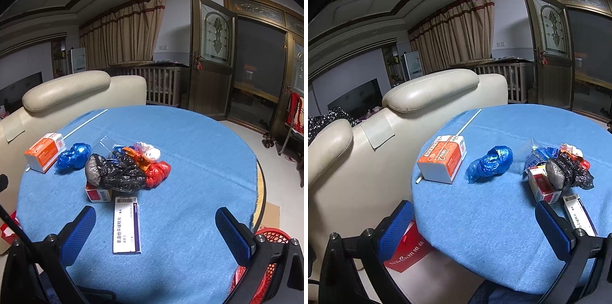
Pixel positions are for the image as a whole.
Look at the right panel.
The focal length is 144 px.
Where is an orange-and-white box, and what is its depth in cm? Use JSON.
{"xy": [442, 160], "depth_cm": 34.6}
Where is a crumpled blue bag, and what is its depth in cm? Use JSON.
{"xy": [491, 162], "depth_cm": 34.0}
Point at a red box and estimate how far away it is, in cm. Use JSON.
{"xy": [542, 186], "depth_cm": 27.0}
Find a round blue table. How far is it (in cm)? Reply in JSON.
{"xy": [520, 222], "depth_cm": 26.5}
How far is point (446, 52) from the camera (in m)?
2.87
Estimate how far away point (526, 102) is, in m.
2.17
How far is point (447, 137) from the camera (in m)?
0.43
